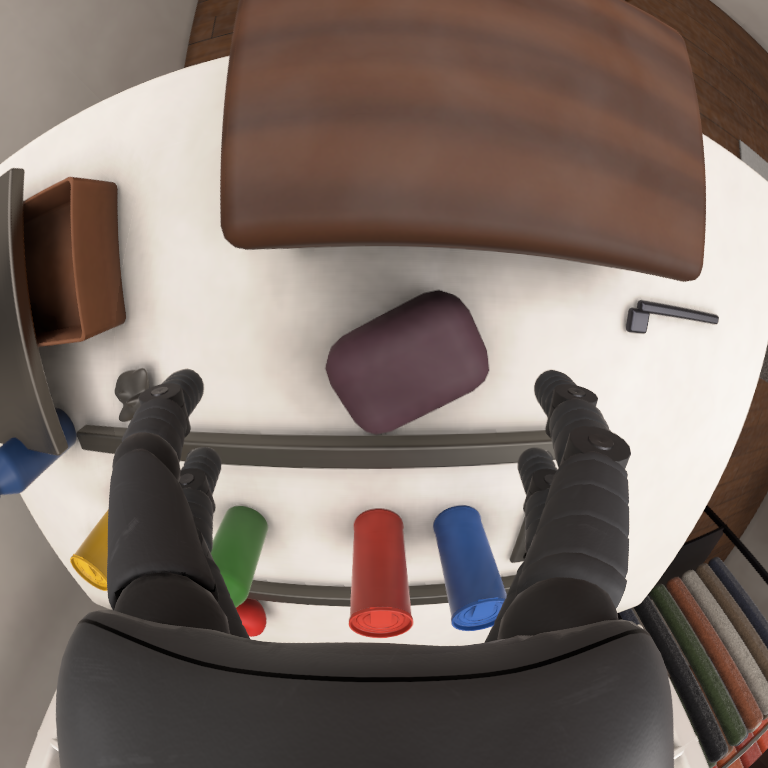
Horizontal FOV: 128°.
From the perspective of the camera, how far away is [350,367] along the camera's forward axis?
179 mm

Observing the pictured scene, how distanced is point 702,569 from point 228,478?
6.576 ft

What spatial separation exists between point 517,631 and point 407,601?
0.20m

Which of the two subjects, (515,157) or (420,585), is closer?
(515,157)

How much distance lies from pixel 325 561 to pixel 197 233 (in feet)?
0.99

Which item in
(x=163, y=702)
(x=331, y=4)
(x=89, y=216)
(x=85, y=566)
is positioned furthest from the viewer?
(x=85, y=566)

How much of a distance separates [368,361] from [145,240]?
183mm

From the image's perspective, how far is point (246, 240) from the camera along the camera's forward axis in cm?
10.7

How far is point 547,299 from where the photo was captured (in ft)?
0.70

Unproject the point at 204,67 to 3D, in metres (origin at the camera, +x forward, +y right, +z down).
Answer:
(0.142, -0.123, -0.218)

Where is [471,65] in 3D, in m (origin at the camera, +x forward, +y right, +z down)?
(0.082, 0.031, -0.112)

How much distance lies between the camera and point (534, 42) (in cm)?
7.5

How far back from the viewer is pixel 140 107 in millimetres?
147

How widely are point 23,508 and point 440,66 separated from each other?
86.0cm

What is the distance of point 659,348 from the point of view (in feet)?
0.75

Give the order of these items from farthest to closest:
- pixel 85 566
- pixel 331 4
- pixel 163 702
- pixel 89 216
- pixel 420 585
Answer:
pixel 420 585, pixel 85 566, pixel 89 216, pixel 331 4, pixel 163 702

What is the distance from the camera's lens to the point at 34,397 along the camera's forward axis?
160 millimetres

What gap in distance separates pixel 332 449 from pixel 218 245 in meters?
0.16

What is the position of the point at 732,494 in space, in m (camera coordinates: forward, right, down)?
(1.660, 2.820, 0.894)

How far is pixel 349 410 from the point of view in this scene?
0.19 meters

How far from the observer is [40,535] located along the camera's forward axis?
406mm

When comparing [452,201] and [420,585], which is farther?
[420,585]

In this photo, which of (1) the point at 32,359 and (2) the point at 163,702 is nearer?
(2) the point at 163,702
